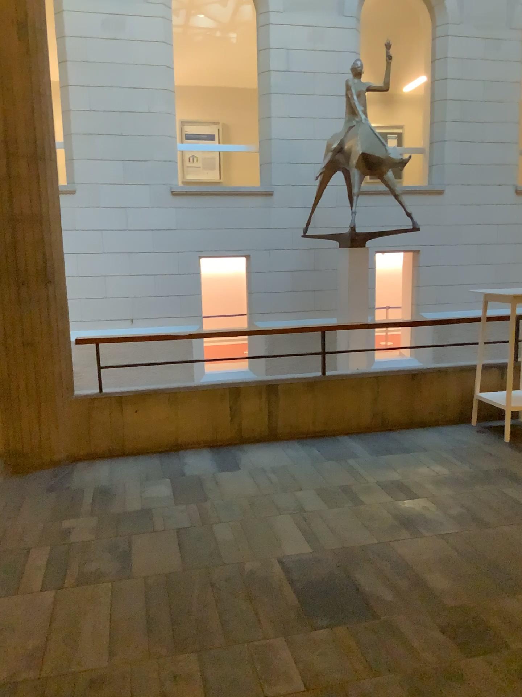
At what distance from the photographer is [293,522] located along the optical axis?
10.8ft

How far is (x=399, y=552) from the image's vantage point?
9.66ft

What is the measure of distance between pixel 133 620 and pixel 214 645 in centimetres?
39

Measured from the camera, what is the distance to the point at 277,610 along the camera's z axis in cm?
249

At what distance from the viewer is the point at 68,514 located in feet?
11.4

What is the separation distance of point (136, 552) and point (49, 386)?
5.67 ft

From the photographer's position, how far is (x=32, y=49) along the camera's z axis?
155 inches

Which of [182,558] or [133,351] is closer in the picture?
[182,558]

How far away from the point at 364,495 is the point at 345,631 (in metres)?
1.36

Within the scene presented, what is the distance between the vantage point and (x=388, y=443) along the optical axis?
4648 millimetres

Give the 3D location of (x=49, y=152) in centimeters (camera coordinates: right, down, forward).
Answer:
(-149, -133, 407)

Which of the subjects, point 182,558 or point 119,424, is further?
point 119,424

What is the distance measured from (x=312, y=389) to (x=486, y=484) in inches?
63.5

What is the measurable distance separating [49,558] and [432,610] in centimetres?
189

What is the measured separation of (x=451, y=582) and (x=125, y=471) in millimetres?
2387

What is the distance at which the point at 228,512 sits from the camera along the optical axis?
11.4 ft

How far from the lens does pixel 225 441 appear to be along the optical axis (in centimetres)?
472

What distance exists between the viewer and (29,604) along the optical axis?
257 cm

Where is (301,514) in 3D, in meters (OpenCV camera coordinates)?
(0.25, 1.02, 3.40)

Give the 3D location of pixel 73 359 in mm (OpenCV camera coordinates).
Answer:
(-1430, 142, 4430)
